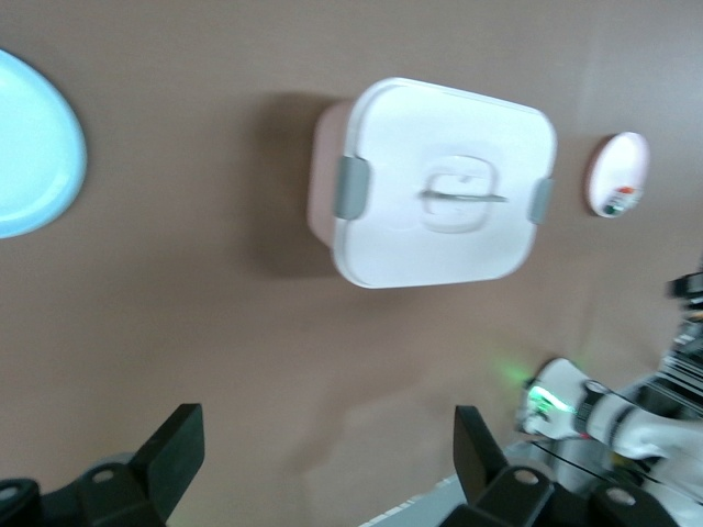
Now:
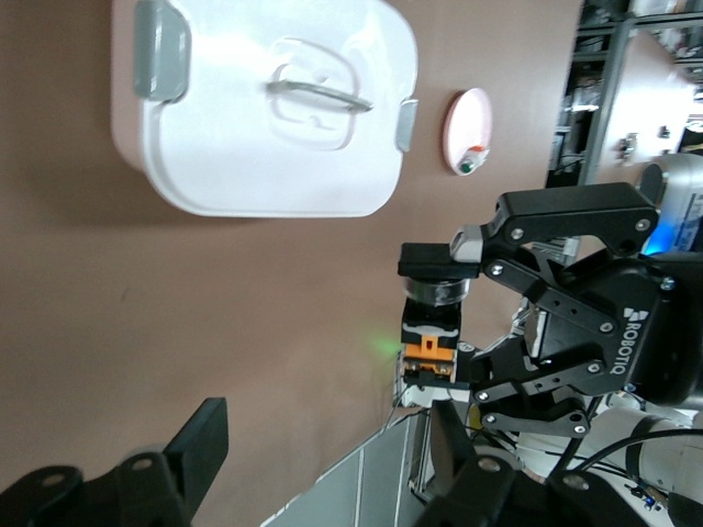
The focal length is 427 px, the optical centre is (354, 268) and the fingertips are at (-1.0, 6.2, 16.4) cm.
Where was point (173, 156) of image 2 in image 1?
[354, 253]
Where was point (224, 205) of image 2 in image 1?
[385, 282]
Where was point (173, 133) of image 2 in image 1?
[355, 238]
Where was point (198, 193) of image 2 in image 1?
[368, 275]
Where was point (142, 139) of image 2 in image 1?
[333, 240]
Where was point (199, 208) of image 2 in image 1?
[368, 284]
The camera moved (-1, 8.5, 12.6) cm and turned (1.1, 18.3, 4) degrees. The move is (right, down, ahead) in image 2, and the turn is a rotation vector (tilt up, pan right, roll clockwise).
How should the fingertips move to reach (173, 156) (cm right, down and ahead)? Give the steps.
Same point in image 1: (354, 253)
Lens distortion: small
Corrected for the turn = (354, 253) rotated by (-1.1, -18.3, -4) degrees = (212, 266)
Disparity in y = 266 − 156 = 110 px
Pixels from centre = 266 − 268 = -2 px
Depth = (focal length × move down − pixels from centre × move ahead) ÷ disparity = (427 × 8.5 − (-2) × 12.6) ÷ 110 = (3629.5 − (-25.2)) ÷ 110 = 3654.7 ÷ 110 = 33.2 cm
Right of the camera ≈ -14.3 cm
Down from the camera ≈ -8.8 cm
Offset = (right, down, depth) − fingertips = (-14.3, -8.8, 33.2) − (-1.0, 6.2, 16.4) = (-13.3, -15.0, 16.8) cm
Between the fingers? no
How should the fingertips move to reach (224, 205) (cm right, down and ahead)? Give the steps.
Same point in image 1: (385, 282)
Lens distortion: small
Corrected for the turn = (385, 282) rotated by (-1.1, -18.3, -4) degrees = (248, 293)
Disparity in y = 293 − 205 = 88 px
Pixels from centre = 293 − 268 = 25 px
Depth = (focal length × move down − pixels from centre × move ahead) ÷ disparity = (427 × 8.5 − 25 × 12.6) ÷ 88 = (3629.5 − 315) ÷ 88 = 3314.5 ÷ 88 = 37.7 cm
Right of the camera = (x − centre x) × depth ÷ focal length = (224 − 354) × 37.7 ÷ 427 = -11.5 cm
Down from the camera = (y − centre y) × depth ÷ focal length = (205 − 268) × 37.7 ÷ 427 = -5.6 cm
Offset = (right, down, depth) − fingertips = (-11.5, -5.6, 37.7) − (-1.0, 6.2, 16.4) = (-10.5, -11.8, 21.3) cm
Between the fingers? no
